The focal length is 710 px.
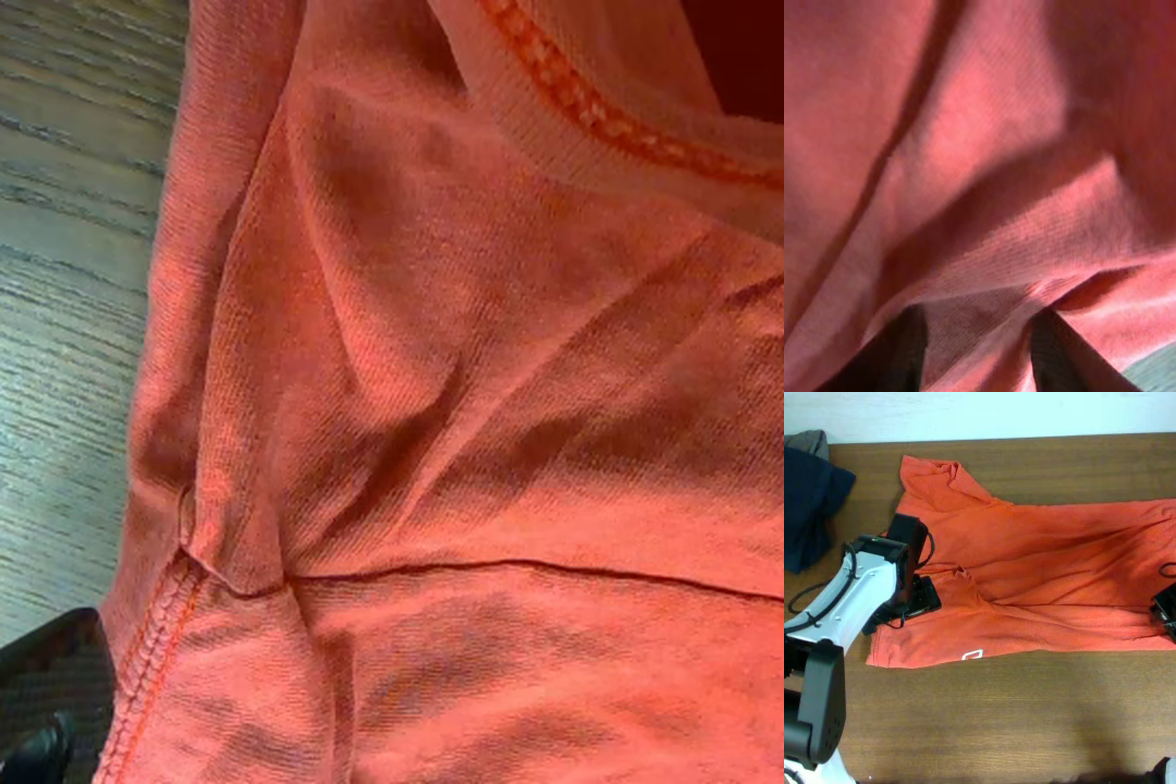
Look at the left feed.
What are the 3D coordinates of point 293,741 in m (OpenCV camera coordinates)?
(-0.016, 0.057, 0.116)

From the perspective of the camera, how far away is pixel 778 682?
0.130 m

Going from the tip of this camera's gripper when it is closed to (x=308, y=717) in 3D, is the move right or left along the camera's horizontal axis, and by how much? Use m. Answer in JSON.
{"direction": "left", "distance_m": 0.022}

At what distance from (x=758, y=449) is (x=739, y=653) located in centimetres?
4.7

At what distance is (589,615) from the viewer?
13.0cm

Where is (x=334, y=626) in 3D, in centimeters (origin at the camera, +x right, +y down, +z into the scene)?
(-1.0, 4.2, 12.9)

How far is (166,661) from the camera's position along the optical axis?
0.386 ft

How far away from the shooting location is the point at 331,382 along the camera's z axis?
11.2 centimetres

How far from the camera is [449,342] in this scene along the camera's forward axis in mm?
108

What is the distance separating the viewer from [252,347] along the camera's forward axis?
4.22 inches

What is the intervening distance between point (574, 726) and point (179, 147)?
128 mm

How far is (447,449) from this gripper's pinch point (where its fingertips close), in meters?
0.030

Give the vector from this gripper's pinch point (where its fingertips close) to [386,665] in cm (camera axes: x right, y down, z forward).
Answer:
(-0.9, 1.9, 4.2)

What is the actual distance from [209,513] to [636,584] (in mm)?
76

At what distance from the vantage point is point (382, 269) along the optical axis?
10.4 centimetres

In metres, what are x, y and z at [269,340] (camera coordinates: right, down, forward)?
(-0.018, -0.008, 0.108)

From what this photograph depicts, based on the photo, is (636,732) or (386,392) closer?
(386,392)

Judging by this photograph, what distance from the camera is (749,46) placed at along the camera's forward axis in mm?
89

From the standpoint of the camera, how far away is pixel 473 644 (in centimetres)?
13.6

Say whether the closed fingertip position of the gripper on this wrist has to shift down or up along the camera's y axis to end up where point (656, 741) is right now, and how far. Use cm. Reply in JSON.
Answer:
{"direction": "down", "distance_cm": 3.8}

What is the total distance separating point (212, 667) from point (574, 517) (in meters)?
0.063

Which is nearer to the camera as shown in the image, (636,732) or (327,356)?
(327,356)

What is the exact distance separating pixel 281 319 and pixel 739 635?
0.101 meters

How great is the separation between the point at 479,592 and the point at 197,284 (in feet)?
0.241

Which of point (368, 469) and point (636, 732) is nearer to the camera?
point (368, 469)
